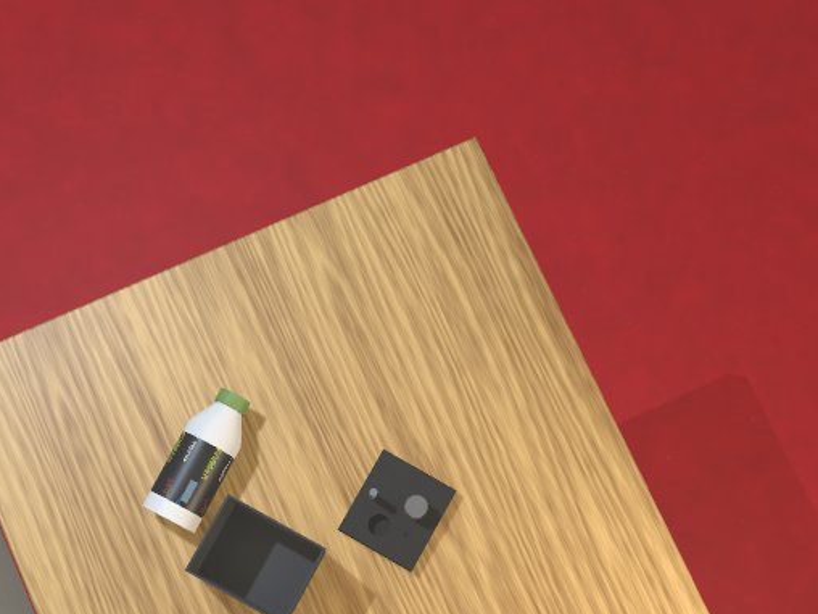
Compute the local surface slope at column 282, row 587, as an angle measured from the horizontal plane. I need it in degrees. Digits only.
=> 0
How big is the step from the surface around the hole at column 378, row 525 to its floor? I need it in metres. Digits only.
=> 0.011
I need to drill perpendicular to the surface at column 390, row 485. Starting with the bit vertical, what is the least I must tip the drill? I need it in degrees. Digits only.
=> 0
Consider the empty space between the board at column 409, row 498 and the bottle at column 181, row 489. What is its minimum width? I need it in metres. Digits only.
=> 0.112
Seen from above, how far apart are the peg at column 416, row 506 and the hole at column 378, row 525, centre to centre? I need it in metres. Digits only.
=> 0.036
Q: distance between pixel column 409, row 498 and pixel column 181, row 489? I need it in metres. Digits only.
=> 0.202
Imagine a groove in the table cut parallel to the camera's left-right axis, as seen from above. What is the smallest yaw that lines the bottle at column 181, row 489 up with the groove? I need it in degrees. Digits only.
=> 63
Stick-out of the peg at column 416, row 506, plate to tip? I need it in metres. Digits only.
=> 0.022
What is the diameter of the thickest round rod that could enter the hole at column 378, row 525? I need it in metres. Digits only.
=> 0.020
